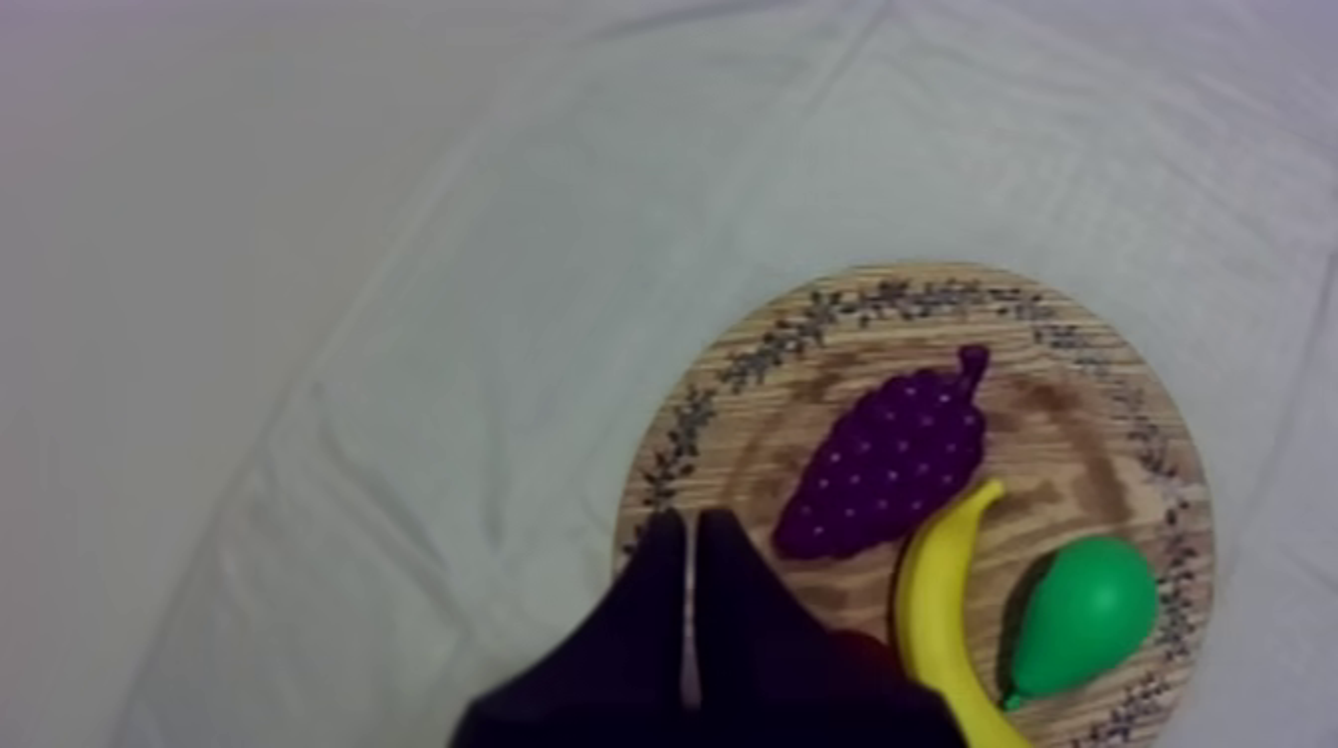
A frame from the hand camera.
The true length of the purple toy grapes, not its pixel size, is 0.125m.
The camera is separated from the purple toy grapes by 0.350m.
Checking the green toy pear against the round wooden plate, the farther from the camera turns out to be the round wooden plate.
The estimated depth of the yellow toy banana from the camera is 0.346m.
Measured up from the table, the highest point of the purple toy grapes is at 0.052m.
